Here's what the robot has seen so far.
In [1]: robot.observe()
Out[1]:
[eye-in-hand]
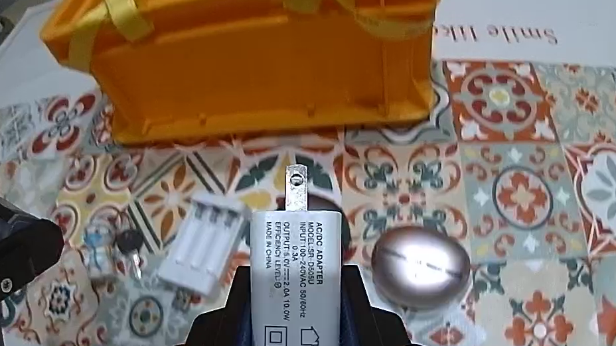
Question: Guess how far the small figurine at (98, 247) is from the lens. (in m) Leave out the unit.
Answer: 0.295

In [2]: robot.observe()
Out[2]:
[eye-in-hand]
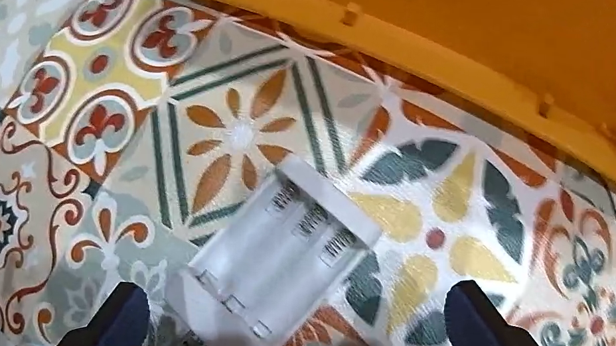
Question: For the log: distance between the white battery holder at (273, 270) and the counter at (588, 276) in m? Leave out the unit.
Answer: 0.141

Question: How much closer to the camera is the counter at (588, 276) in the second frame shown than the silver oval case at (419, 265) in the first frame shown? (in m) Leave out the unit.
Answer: 0.087

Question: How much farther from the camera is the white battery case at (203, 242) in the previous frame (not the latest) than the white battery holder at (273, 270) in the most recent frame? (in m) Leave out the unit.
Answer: 0.144

